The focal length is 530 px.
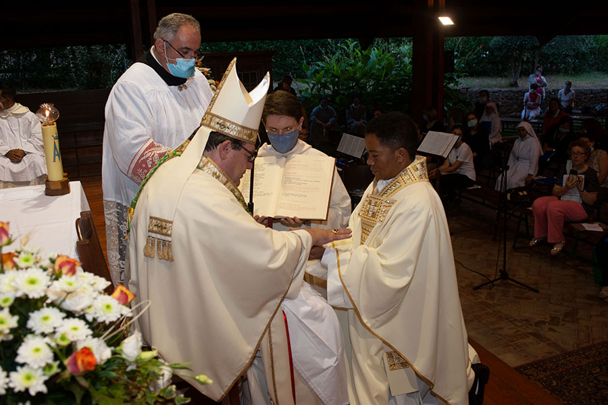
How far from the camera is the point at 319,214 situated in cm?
272

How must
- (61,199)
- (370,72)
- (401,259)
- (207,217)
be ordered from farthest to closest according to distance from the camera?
(370,72) > (61,199) > (401,259) > (207,217)

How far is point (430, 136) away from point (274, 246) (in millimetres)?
5094

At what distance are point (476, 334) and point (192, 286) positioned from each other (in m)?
3.07

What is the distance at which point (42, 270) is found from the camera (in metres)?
1.00

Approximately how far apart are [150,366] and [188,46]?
217 cm

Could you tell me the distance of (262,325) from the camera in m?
2.12

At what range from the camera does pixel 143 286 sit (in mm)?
2088

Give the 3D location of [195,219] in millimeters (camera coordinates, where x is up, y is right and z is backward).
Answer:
(-62, -401, -1973)

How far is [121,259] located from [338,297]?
1343 mm

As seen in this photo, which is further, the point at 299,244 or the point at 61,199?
the point at 61,199

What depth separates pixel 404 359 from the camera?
8.28 feet

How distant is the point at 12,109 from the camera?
580cm

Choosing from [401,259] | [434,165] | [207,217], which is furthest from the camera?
[434,165]

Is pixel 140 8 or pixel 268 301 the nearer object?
pixel 268 301

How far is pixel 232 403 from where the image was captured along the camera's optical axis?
7.35ft

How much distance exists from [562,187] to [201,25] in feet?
26.6

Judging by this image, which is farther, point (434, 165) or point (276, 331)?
point (434, 165)

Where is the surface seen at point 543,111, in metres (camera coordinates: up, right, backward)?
(3.01, 7.97, -17.77)

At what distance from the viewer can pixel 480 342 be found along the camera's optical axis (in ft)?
13.9

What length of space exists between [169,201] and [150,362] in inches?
41.1

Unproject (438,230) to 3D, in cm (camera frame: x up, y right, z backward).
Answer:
(-13, 62, -247)

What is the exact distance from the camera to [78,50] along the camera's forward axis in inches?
424
